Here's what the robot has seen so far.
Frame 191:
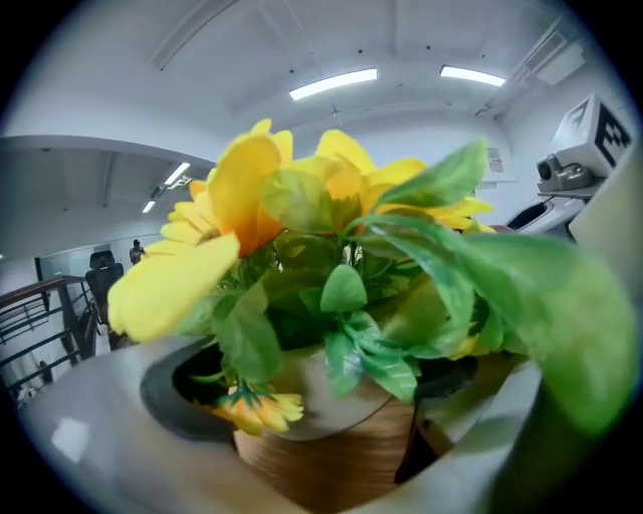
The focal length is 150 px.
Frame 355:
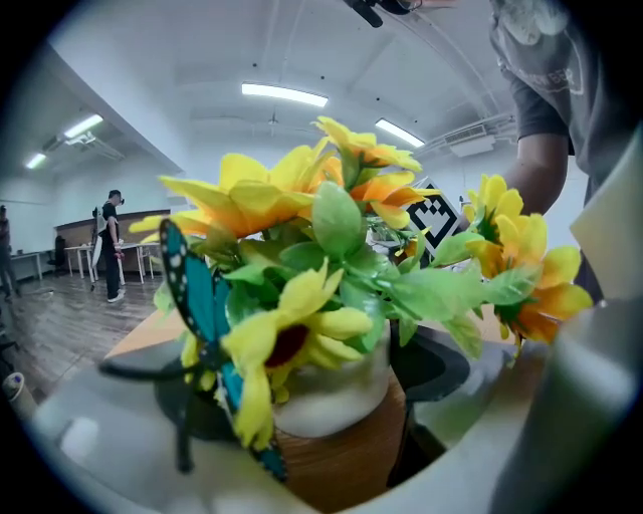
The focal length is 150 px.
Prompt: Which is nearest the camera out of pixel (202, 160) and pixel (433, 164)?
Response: pixel (202, 160)

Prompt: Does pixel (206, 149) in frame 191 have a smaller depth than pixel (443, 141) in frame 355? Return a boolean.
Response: true

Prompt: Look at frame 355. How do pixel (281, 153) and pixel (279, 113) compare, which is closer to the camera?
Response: pixel (279, 113)

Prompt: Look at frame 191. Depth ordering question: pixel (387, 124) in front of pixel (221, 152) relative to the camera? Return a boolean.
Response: false

